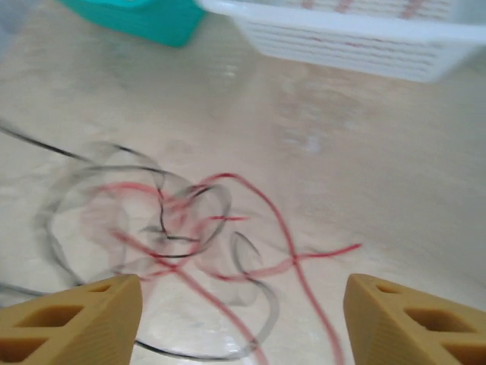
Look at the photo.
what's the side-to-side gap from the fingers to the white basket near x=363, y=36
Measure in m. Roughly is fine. Roughly 0.09 meters right.
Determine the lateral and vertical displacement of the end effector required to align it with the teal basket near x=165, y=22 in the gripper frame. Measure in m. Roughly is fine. It's 0.09 meters left and 0.08 meters up in the gripper's frame.
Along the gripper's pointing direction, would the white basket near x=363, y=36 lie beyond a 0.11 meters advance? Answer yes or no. yes
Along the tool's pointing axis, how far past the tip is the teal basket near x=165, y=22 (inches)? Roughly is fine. 12 inches or so.
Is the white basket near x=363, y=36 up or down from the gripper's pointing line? Shift up.
